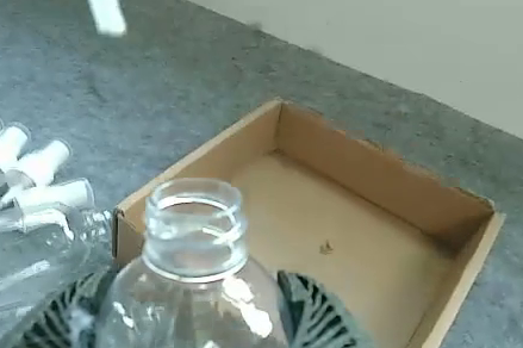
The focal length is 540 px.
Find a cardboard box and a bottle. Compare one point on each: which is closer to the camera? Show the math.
Cardboard box: at (353, 218), depth ≈ 33.5 cm
Bottle: at (191, 343), depth ≈ 10.4 cm
Comparison: 10.4 < 33.5
Closer to the camera: bottle
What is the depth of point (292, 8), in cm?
48.9
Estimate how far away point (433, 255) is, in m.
0.320
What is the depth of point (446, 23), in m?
0.424
